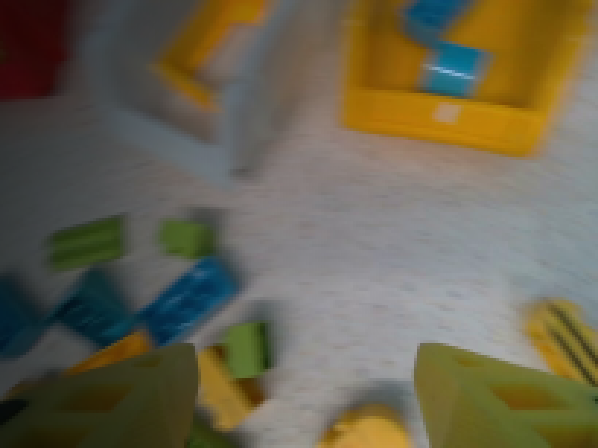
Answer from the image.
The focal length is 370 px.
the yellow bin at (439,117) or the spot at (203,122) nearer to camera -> The yellow bin at (439,117)
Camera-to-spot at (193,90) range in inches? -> Around 10.9in
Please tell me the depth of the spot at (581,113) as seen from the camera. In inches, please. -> Around 9.5in
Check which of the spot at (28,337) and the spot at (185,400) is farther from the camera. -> The spot at (28,337)
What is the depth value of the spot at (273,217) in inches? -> Around 10.6in
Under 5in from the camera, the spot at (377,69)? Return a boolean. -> False
